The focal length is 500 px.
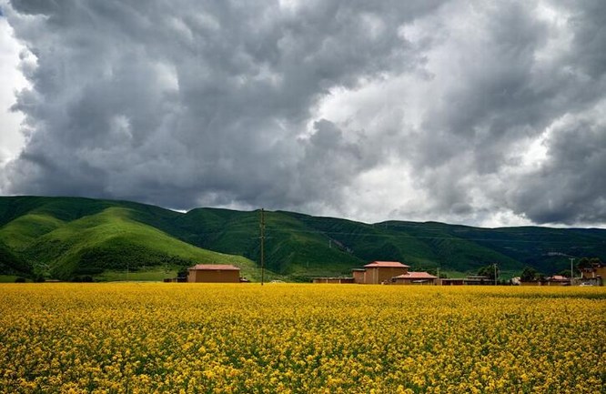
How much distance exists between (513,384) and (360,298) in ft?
90.4

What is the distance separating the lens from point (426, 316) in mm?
27484

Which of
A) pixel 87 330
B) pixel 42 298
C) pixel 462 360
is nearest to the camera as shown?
pixel 462 360

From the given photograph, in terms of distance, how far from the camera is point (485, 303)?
37.6 metres

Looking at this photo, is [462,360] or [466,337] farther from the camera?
[466,337]

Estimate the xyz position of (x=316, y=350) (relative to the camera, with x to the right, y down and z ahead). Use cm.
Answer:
(49, 571, 1845)

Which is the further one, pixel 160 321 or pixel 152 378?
pixel 160 321

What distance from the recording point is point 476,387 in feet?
46.0

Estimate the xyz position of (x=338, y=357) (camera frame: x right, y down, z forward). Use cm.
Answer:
(137, 611, 1894)

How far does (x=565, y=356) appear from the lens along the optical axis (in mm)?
17328

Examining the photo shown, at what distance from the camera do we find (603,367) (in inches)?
634

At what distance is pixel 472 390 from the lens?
12.6 m

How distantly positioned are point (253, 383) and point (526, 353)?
10.4 metres

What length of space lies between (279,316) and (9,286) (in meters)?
45.1

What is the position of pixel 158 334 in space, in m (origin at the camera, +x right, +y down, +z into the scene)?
(-6.17, 5.88, 21.25)

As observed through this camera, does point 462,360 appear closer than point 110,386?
No

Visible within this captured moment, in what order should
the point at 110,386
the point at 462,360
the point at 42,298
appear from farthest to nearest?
the point at 42,298
the point at 462,360
the point at 110,386

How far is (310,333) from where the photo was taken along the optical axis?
2081 centimetres

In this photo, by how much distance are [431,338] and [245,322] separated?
9.10 meters

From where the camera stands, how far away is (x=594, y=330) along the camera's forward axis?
23.3 meters

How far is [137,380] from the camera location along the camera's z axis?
44.4 feet

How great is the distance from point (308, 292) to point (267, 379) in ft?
114

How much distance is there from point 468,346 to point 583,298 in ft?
113
